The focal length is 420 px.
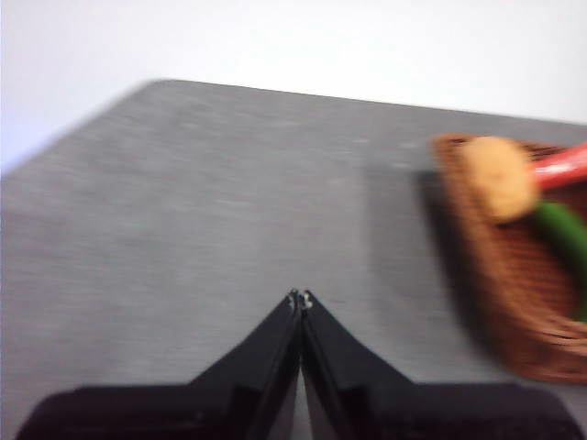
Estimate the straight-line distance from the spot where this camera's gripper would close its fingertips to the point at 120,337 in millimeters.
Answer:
170

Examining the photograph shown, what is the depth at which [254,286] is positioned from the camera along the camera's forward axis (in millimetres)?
305

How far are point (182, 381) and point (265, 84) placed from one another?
0.590 m

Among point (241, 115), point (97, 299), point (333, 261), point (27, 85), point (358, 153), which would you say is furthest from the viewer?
point (27, 85)

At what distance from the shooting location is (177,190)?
1.340 feet

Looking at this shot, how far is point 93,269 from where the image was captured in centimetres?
30.3

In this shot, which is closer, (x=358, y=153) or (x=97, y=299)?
(x=97, y=299)

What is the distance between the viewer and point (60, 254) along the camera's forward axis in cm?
31.3

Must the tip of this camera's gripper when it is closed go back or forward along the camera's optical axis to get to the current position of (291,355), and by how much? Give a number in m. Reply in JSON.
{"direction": "back", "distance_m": 0.025}

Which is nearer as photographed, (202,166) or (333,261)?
(333,261)

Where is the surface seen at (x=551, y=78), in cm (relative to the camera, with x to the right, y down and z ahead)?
(42.0, -23.8, 70.0)

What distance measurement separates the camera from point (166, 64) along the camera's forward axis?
2.354 feet

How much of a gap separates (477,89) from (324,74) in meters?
0.262

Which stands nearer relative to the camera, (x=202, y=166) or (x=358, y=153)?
(x=202, y=166)

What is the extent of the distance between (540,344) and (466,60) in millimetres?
586

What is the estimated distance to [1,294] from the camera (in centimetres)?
27.5

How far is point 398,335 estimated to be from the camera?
0.919ft

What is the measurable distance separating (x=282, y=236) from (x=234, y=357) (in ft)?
0.890

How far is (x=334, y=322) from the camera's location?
10.7cm

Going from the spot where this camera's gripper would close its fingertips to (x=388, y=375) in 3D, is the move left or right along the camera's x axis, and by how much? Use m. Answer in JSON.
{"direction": "right", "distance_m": 0.017}

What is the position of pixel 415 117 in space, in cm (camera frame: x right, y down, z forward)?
(18.7, -16.7, 67.7)

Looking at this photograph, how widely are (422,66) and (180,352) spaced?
2.048ft

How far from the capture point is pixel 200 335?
263 millimetres

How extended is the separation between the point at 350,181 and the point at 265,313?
0.727 ft

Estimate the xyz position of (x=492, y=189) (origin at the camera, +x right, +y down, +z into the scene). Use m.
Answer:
(0.167, -0.027, 0.365)

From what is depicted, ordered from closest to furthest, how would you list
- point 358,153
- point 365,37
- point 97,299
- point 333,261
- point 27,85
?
point 97,299 < point 333,261 < point 358,153 < point 365,37 < point 27,85

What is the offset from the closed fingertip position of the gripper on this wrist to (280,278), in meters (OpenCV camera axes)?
(-0.015, 0.017, 0.182)
